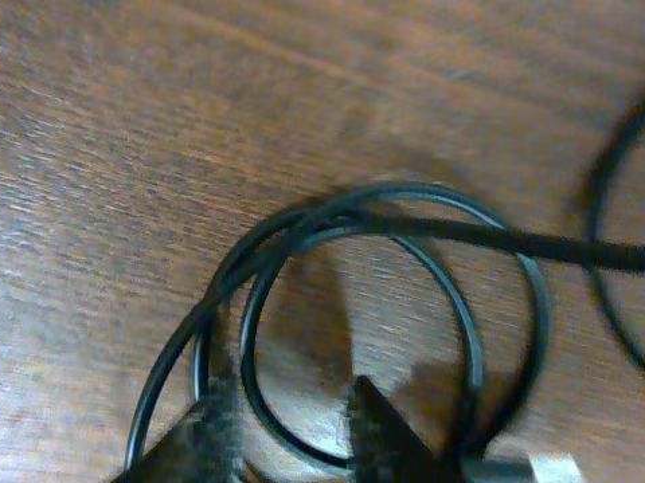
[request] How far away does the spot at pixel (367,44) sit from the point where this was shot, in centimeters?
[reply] 9.0 centimeters.
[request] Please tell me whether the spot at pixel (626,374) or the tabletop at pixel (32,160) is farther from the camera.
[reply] The spot at pixel (626,374) lies farther out.
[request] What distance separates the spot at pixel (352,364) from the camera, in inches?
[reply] Depth: 4.1 inches.
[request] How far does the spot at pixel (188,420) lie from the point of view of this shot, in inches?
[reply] I'd estimate 2.7 inches.
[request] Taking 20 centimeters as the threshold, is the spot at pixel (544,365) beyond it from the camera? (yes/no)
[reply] No
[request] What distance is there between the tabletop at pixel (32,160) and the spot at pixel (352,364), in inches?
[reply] The distance is about 3.2 inches.
